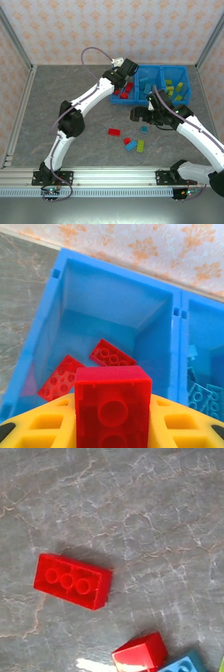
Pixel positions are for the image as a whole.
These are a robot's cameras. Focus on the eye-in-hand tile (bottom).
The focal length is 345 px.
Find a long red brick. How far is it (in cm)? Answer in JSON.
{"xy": [72, 581], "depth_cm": 28.8}
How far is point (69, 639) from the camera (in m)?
0.314
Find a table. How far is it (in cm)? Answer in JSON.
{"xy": [105, 470], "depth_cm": 29.8}
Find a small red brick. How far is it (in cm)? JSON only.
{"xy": [140, 654], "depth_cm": 25.3}
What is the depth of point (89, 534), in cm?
30.5
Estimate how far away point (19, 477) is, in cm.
33.7
